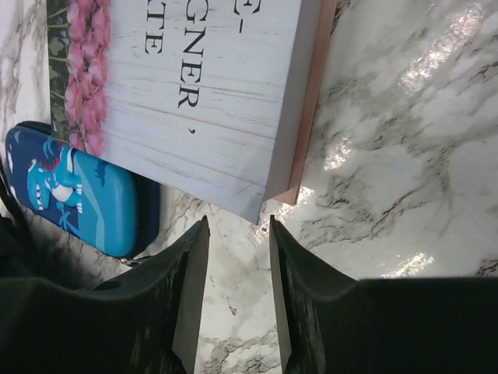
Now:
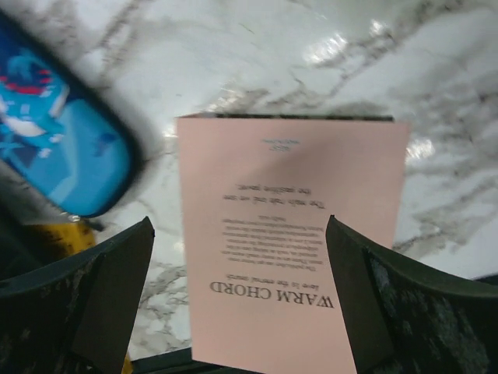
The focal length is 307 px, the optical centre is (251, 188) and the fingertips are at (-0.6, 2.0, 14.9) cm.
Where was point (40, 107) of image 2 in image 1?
[62, 170]
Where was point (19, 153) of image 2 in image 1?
[70, 220]
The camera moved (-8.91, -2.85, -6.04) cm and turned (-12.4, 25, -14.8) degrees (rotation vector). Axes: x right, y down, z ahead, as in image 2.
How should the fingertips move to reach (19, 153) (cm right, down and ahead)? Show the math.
Same point in image 1: (70, 220)
Lens distortion: small
Without the rotation = (70, 220) rotated by (12.4, -25, 14.8) degrees = (-197, 54)
Shift in x = -197 - 19 = -216 px
Pixels from centre = -197 - 251 = -448 px
Depth = (focal length * move right - pixels from centre * move ahead) / shift = (307 * (-8.91) - (-448) * (-6.04)) / (-216) = (-2735.37 - 2705.92) / (-216) = -5441.29 / (-216) = 25.2 cm
Right of the camera: about -19.4 cm
Down from the camera: about -2.9 cm
From the fingertips = (right, down, depth) - fingertips = (-19.4, -2.9, 25.2) - (-0.6, 2.0, 14.9) = (-18.8, -4.9, 10.3) cm
Between the fingers? no
